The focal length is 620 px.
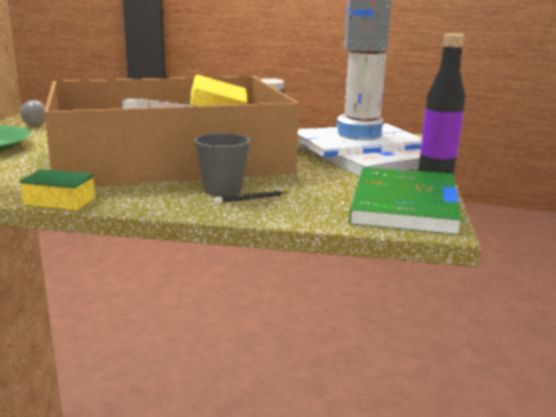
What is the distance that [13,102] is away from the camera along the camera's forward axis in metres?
1.443

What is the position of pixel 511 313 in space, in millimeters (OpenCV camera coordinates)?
(935, 421, 2497)

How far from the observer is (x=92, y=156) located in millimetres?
957

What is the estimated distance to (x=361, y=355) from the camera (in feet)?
7.129

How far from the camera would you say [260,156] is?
1.036 meters

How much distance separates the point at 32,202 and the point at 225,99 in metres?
0.407

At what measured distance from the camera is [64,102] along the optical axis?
3.934 feet

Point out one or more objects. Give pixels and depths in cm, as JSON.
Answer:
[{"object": "sponge", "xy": [57, 189], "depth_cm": 86.1}, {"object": "book", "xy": [349, 147], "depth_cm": 110.3}, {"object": "can", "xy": [364, 85], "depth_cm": 111.7}]

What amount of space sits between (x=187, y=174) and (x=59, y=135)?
8.13 inches

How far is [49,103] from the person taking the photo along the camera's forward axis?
976mm

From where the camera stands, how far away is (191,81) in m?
1.255

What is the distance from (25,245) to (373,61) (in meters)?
0.977

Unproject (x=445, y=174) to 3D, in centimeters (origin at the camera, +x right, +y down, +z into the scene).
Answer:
(26.9, -5.4, 100.8)

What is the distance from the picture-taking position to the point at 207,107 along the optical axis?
983mm
